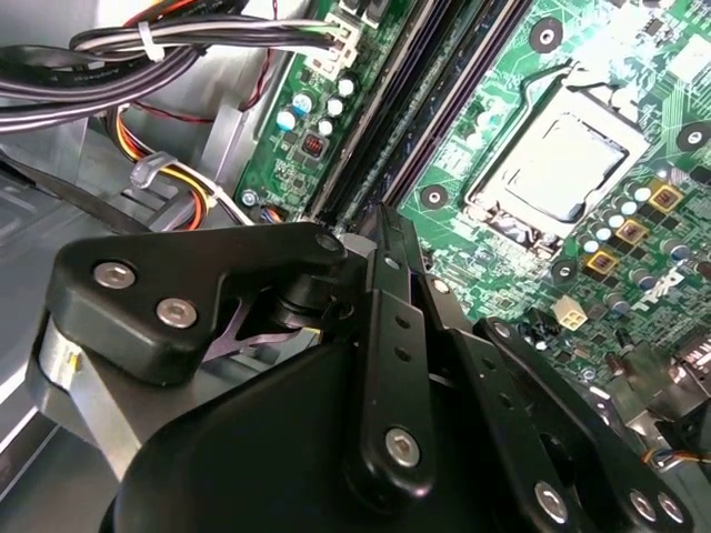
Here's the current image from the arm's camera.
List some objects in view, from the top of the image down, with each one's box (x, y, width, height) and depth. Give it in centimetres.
- green motherboard: [401, 0, 310, 383]; 19.1 cm
- green motherboard: [236, 0, 177, 220]; 18.2 cm
- black cable bundle: [0, 0, 332, 134]; 13.2 cm
- white power connector: [306, 13, 56, 68]; 15.3 cm
- white cable tie: [138, 21, 28, 41]; 12.7 cm
- multicolored wire bundle: [642, 449, 69, 15]; 20.8 cm

